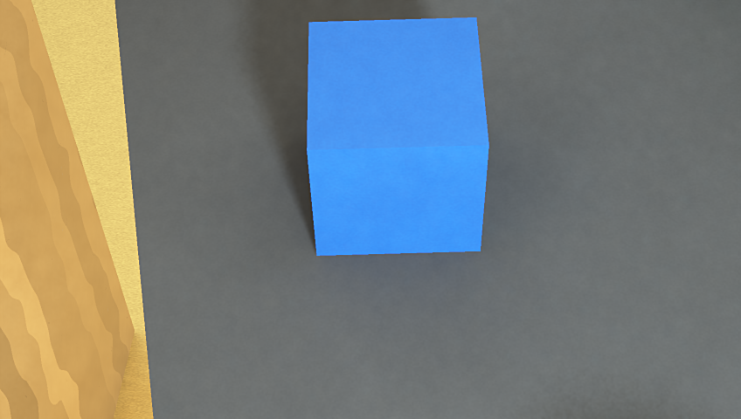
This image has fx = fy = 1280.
Point (330, 134) is at a depth of 0.31 m.
From the viewpoint of this photo, the cube at (396, 136) is 0.31 m away.
Point (467, 52) sits 0.33 m from the camera.
The z-distance from the camera to point (301, 135) is 0.37 m.
The range from the camera to point (95, 383) is 1.28 m.
For point (72, 72) versus point (485, 87), the deeper object is point (72, 72).
